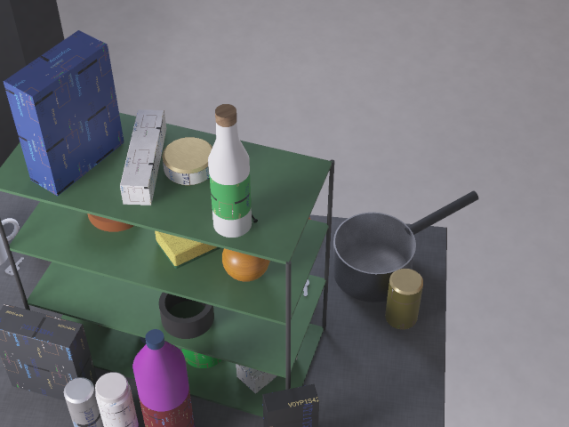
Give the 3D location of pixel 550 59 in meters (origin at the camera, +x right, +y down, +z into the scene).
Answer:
(1.090, -0.631, 3.868)

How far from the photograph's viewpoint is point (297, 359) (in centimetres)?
186.1

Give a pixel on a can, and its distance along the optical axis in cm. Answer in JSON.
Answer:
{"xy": [187, 161], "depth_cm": 152.3}

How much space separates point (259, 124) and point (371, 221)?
163.9cm

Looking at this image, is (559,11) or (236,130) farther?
(559,11)

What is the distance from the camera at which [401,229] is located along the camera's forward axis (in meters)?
2.003

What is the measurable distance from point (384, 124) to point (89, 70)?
7.420ft

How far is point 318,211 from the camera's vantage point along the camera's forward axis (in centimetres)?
329.1

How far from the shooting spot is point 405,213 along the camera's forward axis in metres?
3.284

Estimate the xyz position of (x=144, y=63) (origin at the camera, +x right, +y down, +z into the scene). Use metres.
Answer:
(-0.571, -0.611, 3.852)

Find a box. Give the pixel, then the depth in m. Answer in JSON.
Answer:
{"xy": [66, 111], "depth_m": 1.443}

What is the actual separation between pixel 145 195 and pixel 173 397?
355 millimetres

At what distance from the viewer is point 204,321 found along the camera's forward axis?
5.555 ft

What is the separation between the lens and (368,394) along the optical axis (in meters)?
1.814

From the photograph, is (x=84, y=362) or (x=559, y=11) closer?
(x=84, y=362)

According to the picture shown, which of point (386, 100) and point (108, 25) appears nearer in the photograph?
point (386, 100)

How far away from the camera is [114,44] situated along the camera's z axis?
3937 millimetres

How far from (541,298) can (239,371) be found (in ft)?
5.003

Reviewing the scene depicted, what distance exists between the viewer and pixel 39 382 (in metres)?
1.780
